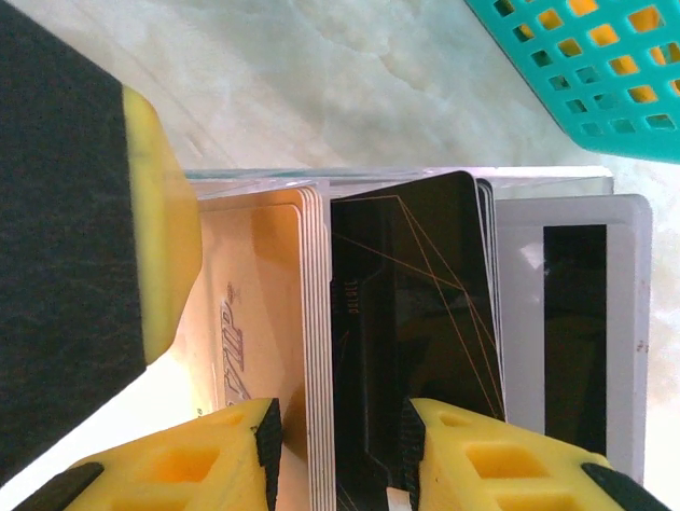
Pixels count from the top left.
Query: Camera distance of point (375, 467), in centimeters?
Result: The depth is 9.0 cm.
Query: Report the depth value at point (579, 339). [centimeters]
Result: It's roughly 8.9 cm from the lens.
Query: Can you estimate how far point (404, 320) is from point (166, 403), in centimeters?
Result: Around 8.5 cm.
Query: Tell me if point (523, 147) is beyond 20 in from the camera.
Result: no
